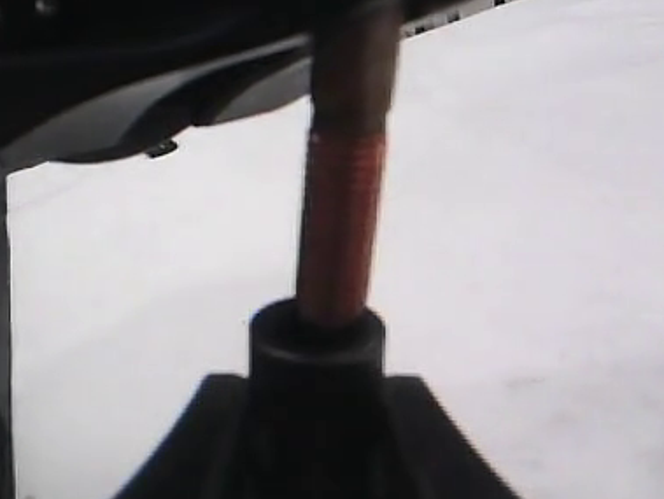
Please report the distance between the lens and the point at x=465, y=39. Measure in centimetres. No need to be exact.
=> 67
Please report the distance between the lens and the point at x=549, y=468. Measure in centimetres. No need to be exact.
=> 31
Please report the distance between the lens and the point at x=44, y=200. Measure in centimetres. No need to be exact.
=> 60
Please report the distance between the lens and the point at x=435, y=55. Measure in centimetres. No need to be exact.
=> 66
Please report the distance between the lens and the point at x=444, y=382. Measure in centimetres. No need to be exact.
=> 36
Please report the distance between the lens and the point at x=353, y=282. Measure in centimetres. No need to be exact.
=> 11
